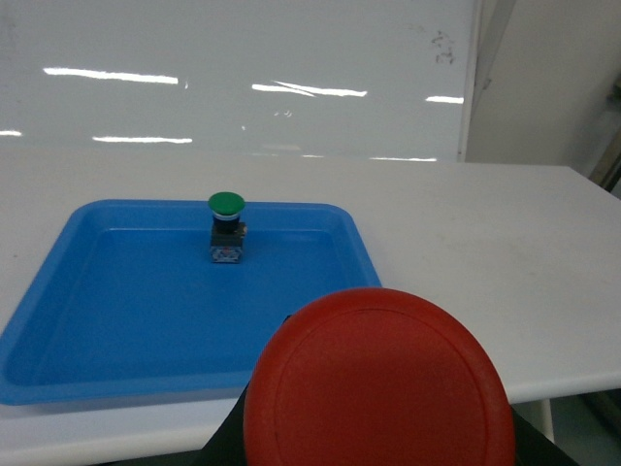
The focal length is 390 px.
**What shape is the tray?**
Rectangular with rounded corners

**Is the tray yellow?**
No, the tray is blue.

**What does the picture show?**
A blue tray holding a small green-topped object sits on a white table, with a large round red object in the foreground.

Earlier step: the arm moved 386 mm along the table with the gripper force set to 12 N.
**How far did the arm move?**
386 mm

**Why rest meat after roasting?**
Resting helps the meat keep its juices when it is cut.

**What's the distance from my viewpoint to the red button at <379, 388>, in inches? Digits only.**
2.7

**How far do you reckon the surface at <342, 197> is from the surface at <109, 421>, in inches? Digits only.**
16.7

